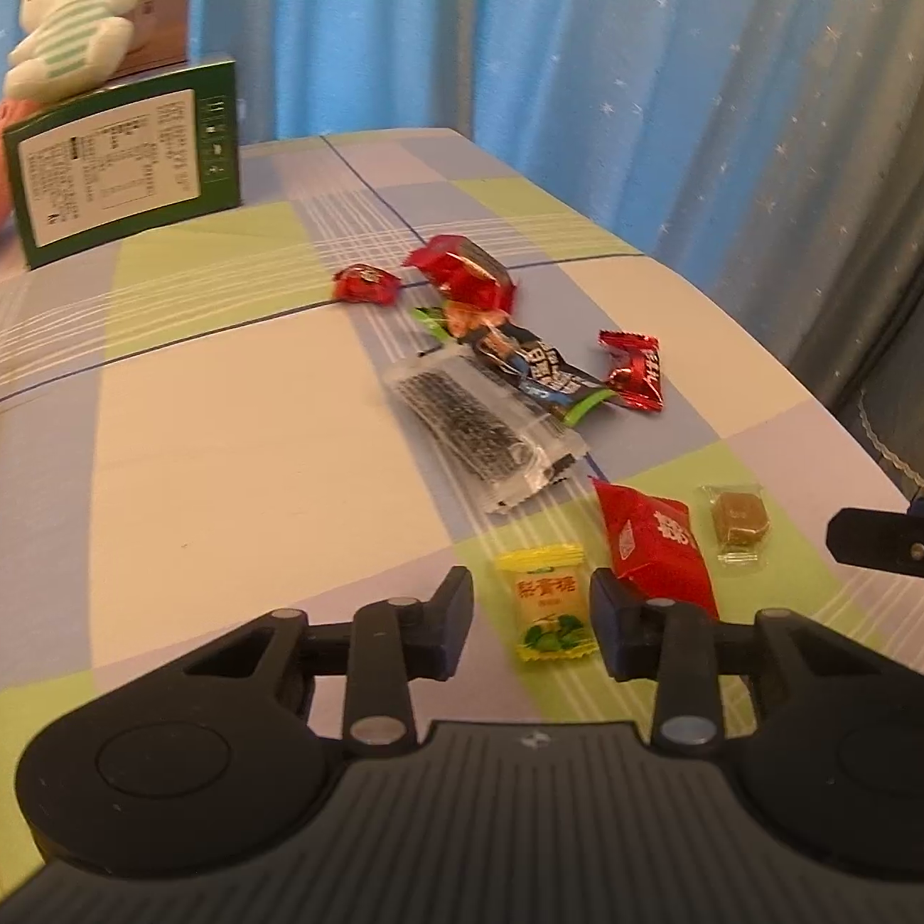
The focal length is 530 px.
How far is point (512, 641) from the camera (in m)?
0.17
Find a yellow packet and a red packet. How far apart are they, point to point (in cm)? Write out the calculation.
Yellow packet: at (549, 588), depth ≈ 17.6 cm
Red packet: at (652, 544), depth ≈ 17.6 cm
Gap across the image ≈ 3.8 cm
Depth gap = 17.6 - 17.6 = 0.0 cm
Straight-line distance = sqrt(gap across the image^2 + depth gap^2) = sqrt(3.8^2 + 0.0^2) = 3.8 cm
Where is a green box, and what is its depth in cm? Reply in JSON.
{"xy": [123, 158], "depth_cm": 26.6}
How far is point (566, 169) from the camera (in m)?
0.74
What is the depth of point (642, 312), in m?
0.33
